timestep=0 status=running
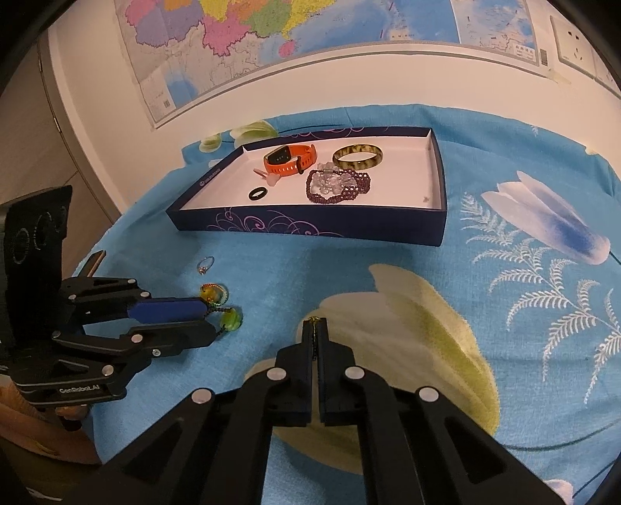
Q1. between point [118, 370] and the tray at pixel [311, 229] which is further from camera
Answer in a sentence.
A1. The tray at pixel [311, 229] is farther.

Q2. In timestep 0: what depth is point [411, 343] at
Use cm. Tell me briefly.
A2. Around 11.5 cm.

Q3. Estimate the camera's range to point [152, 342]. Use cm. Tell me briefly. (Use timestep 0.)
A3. 10.6 cm, roughly.

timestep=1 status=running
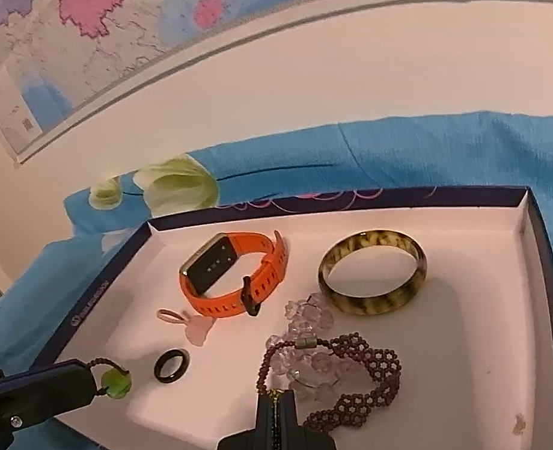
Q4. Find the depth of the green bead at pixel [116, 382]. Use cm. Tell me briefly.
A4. Roughly 14.8 cm from the viewpoint.

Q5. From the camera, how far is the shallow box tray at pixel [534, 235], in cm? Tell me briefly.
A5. Approximately 16.0 cm.

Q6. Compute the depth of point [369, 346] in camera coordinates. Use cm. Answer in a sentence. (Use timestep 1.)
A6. Its depth is about 15.1 cm.

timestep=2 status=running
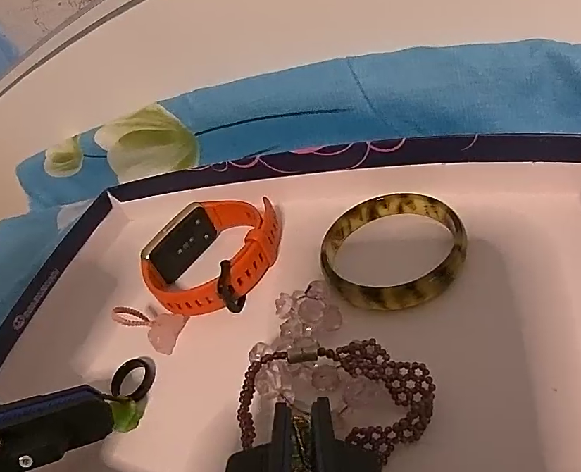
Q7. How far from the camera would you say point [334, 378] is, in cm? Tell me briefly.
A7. Depth: 13.1 cm.

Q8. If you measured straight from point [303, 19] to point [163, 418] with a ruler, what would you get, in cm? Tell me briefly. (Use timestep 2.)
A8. Around 24.8 cm, point to point.

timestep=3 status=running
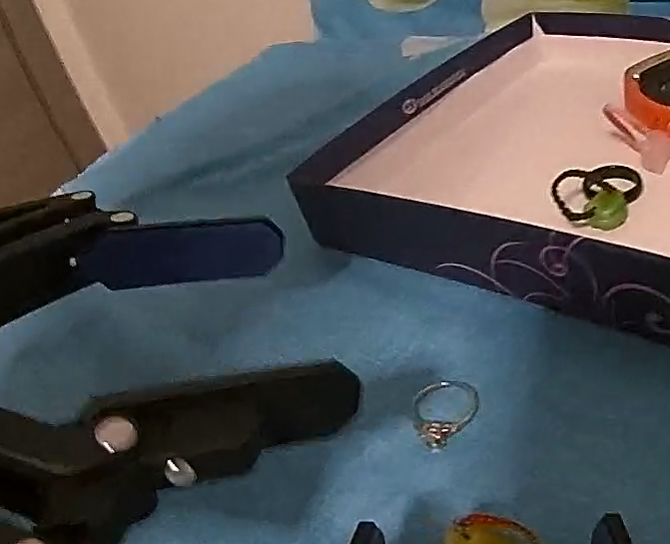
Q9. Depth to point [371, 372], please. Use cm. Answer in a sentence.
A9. It's roughly 18.2 cm from the lens.

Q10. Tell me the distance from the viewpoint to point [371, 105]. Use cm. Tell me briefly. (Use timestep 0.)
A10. Somewhere near 31.0 cm.

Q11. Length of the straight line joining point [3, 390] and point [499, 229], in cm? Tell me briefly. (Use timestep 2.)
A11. 26.7 cm

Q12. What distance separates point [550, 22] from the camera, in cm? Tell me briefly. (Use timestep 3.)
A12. Estimated at 30.7 cm.

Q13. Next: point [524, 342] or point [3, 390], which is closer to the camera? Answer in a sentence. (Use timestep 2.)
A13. Point [524, 342] is nearer.

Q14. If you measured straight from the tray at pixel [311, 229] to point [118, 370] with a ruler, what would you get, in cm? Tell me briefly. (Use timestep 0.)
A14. Roughly 16.6 cm.

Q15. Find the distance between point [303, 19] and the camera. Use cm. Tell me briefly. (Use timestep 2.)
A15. Estimated at 26.1 cm.

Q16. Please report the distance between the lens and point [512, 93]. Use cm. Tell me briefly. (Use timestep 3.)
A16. 29.7 cm.

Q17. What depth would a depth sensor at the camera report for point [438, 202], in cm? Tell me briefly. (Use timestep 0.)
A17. Around 17.2 cm.

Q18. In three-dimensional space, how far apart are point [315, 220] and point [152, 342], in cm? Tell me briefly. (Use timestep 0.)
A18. Roughly 14.0 cm in a straight line.

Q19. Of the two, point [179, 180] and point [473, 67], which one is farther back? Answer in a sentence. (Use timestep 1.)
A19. Point [179, 180] is further away.

